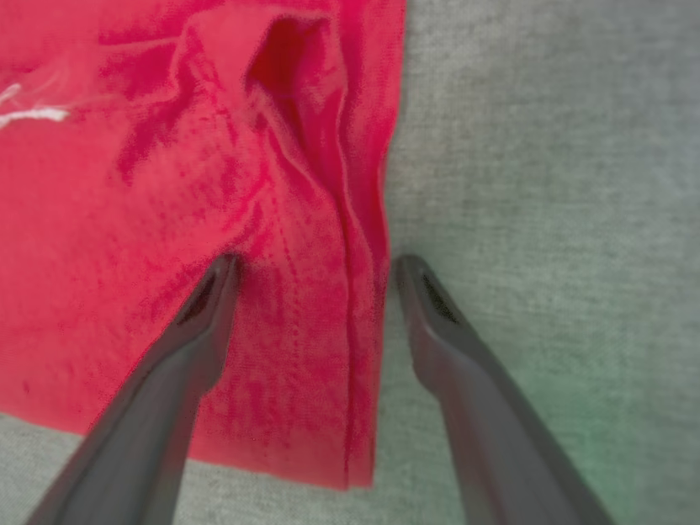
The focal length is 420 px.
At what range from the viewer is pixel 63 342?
0.12 metres

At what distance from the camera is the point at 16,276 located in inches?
4.39

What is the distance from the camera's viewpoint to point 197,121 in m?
0.09

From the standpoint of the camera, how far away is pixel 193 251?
0.10 metres

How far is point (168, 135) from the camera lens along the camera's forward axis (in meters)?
0.09

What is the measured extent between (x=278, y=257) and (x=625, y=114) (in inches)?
2.99

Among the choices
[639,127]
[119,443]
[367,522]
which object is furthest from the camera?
[367,522]

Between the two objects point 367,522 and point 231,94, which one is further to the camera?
point 367,522

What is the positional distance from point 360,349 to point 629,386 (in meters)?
0.06

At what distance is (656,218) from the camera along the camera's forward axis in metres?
0.08

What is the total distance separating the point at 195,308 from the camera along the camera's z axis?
84mm

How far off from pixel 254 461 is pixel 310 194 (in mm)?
76

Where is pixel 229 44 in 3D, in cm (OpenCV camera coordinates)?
(-2.5, -4.5, 8.1)

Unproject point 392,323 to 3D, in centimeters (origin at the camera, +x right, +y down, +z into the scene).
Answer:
(1.0, 1.4, 9.7)

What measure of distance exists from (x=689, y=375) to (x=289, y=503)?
10.0 cm

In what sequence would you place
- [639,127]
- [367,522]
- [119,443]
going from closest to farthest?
[119,443], [639,127], [367,522]

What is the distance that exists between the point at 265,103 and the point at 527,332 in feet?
0.24

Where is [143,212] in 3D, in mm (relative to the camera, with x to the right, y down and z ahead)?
(-52, -13, 98)

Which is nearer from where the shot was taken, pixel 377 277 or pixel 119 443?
pixel 119 443

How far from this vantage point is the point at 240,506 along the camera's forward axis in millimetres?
118

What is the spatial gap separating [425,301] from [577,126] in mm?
45

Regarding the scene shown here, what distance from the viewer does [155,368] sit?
0.07 m

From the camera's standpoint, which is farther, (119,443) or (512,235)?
(512,235)
